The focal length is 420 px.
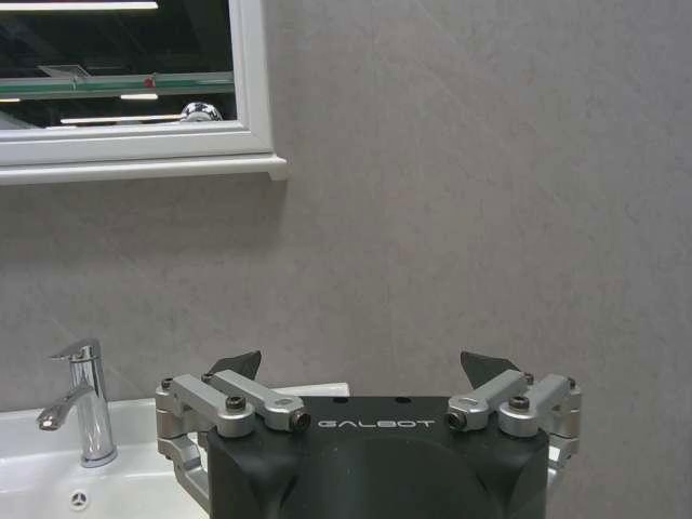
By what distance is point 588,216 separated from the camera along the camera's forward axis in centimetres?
77.9

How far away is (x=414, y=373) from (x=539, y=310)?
0.26m

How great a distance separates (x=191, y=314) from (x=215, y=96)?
357mm

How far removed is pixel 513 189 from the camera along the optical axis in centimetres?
76.5

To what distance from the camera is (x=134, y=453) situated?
2.188 feet

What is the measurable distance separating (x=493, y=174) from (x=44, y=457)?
886 millimetres

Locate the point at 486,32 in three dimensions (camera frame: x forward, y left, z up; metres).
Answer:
(0.751, -0.260, 0.411)

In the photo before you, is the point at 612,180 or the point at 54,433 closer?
the point at 54,433

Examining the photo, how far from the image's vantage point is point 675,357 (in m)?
0.80

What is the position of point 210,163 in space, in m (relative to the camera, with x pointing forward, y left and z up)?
(0.608, 0.188, 0.142)

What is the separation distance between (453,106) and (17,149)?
0.68 meters

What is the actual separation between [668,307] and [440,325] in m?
0.45

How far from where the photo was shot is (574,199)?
0.78m

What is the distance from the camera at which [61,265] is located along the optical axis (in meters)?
0.70

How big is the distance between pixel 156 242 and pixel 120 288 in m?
0.10

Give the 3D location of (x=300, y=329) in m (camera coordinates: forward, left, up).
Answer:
(0.742, 0.071, -0.117)

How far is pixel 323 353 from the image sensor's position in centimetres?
74.7

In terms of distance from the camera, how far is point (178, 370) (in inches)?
28.50

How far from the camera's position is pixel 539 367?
2.565 ft
